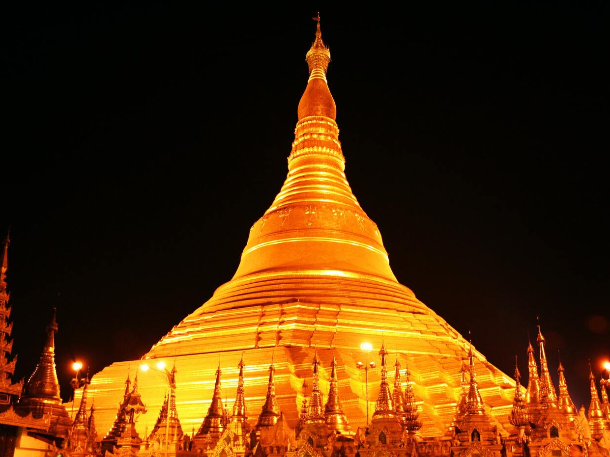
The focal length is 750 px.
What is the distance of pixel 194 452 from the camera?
16.4 meters

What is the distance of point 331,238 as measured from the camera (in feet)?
84.0

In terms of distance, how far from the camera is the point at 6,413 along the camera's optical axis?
18.6m

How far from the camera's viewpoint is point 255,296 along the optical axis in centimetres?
2352

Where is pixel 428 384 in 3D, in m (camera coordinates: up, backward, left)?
(-4.18, -20.02, -3.31)

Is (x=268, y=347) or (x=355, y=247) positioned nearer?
(x=268, y=347)

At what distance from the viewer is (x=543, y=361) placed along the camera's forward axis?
640 inches

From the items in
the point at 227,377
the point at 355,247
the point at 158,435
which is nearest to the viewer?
the point at 158,435

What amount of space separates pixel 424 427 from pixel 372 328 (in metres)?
4.20

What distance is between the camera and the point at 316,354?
735 inches

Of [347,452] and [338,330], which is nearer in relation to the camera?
[347,452]

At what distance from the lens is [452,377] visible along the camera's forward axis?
20.3 metres

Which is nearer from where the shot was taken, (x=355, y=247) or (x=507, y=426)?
(x=507, y=426)

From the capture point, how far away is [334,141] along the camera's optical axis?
2948 centimetres

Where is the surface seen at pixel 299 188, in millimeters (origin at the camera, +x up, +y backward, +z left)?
(1493, -27837, 217)

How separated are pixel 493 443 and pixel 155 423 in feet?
28.8

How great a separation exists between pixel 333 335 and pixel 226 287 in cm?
580

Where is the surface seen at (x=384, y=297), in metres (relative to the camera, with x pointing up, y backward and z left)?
(-2.18, -23.75, -2.51)

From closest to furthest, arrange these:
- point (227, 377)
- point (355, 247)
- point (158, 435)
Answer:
point (158, 435), point (227, 377), point (355, 247)

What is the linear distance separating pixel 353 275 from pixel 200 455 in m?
9.82

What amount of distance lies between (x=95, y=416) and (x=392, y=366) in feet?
27.2

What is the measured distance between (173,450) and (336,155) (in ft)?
51.5

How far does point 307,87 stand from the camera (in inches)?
1220
